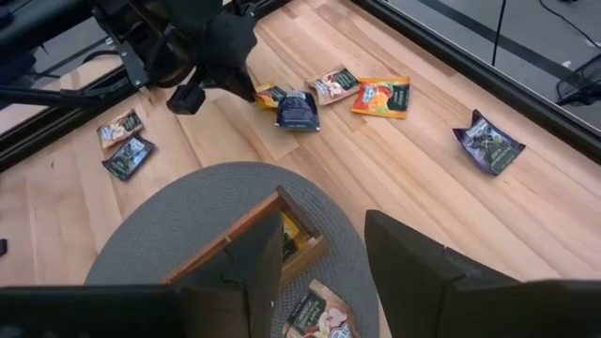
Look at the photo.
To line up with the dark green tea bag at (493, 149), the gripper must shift right.
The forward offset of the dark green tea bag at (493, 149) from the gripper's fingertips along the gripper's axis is 10.1in.
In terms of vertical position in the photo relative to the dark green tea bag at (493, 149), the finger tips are further down.
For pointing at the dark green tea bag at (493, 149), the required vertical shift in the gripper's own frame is down.
